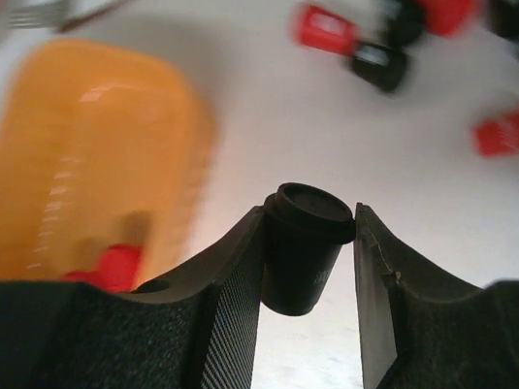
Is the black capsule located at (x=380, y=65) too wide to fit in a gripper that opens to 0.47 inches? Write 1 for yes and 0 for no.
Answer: 1
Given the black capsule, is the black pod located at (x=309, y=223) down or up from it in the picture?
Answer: down
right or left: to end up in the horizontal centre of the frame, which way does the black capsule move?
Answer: left
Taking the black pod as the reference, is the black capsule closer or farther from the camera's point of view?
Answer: farther
